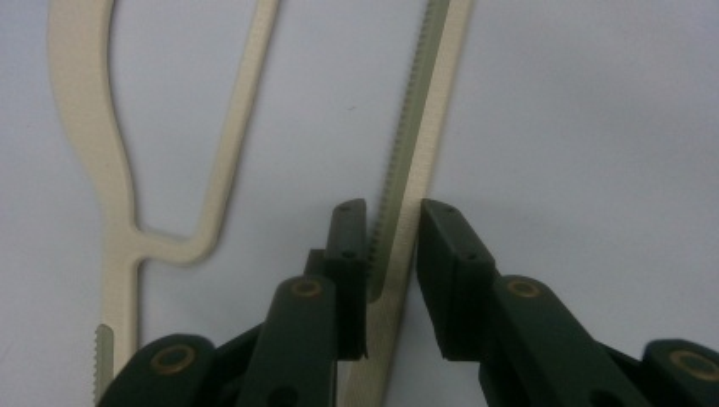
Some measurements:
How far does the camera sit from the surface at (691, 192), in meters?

I'd say 0.105 m.

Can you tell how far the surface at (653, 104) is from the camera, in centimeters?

Looks like 10.6 cm.

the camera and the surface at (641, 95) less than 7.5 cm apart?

no

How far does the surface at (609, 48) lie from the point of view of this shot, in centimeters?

Around 10.8 cm.

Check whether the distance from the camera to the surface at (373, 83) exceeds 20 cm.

no

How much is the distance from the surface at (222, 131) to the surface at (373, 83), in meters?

Around 0.039 m.

